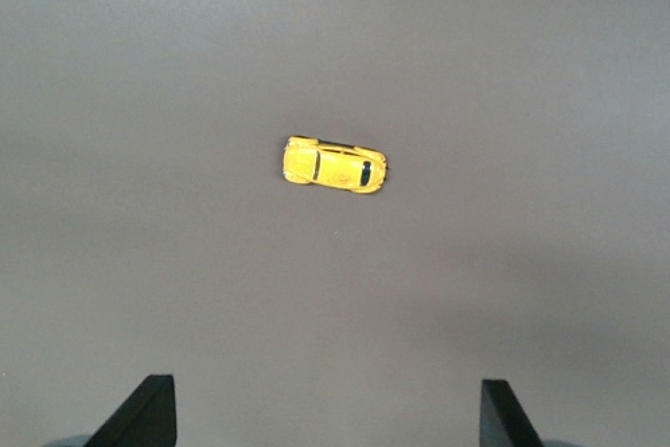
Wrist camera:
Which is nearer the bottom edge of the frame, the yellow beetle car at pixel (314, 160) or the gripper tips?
The gripper tips are nearer the bottom of the frame than the yellow beetle car at pixel (314, 160).
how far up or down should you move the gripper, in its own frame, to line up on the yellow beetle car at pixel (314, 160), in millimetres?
You'd move 57 millimetres up.
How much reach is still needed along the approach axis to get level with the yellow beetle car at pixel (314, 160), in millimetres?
Roughly 374 millimetres ahead of the tips.
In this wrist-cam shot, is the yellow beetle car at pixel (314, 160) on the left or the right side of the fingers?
From what I can see, left.
